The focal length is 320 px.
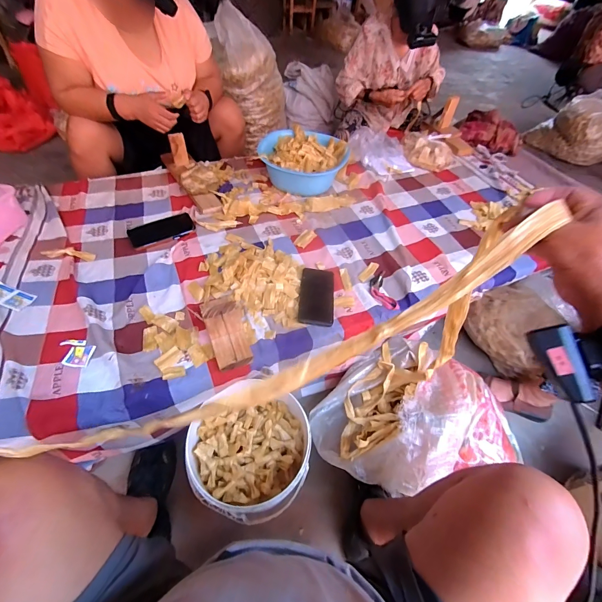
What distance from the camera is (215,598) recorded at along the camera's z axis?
0.305 meters

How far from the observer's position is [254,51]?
1247 millimetres

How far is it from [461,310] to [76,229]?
3.008 feet

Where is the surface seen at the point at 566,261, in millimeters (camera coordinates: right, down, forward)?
(245, -37, 292)

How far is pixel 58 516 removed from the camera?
36.4 cm

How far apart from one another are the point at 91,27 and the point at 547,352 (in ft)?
4.157

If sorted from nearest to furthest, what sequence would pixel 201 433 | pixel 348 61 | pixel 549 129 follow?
1. pixel 201 433
2. pixel 348 61
3. pixel 549 129

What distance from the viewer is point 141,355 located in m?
0.612

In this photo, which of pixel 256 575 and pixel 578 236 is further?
pixel 256 575

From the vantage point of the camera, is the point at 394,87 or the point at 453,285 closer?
the point at 453,285

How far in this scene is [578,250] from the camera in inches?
11.22

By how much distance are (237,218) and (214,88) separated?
615 mm

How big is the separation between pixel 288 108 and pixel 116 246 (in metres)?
1.239

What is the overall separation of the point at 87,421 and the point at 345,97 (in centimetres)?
143.9

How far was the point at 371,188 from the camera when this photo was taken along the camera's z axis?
3.291ft

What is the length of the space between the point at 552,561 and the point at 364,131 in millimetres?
1169

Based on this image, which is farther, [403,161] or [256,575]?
[403,161]

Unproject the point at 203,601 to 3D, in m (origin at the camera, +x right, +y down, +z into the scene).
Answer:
(-0.094, 0.291, 0.306)

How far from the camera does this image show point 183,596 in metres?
0.324

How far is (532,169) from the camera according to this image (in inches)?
42.50

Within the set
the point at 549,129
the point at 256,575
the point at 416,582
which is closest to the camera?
the point at 256,575

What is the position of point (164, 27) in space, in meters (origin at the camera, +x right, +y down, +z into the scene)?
(-0.399, -0.799, 0.923)

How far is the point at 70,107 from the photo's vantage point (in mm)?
965
